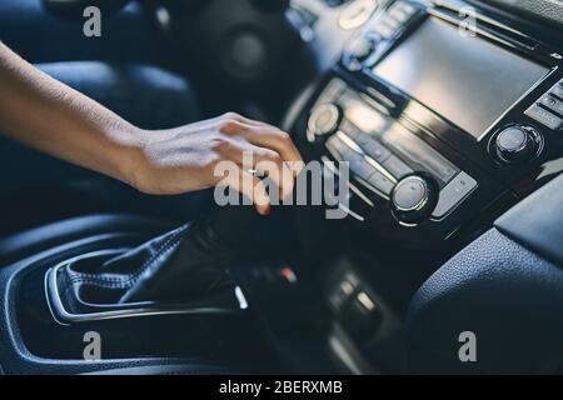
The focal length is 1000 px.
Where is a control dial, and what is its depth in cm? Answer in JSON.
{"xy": [413, 199], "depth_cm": 87.7}
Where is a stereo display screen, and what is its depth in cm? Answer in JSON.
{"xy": [459, 75], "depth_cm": 91.0}
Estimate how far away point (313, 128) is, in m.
1.020
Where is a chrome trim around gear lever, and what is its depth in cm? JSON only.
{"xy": [125, 309], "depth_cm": 86.0}
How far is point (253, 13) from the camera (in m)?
1.128
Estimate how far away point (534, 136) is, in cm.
82.9
